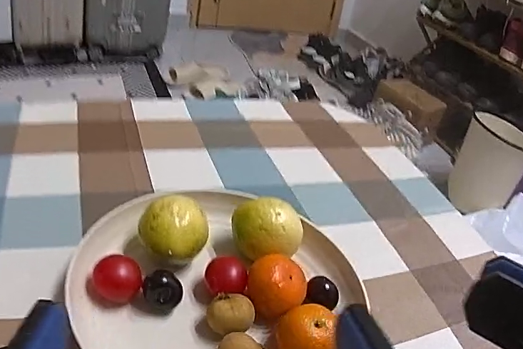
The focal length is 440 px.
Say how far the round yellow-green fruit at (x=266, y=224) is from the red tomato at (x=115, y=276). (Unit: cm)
~12.3 cm.
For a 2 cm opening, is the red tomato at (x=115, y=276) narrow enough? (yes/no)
No.
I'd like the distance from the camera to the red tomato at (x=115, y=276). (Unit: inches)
~11.9 in.
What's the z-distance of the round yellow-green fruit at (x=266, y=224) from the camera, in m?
~0.340 m.
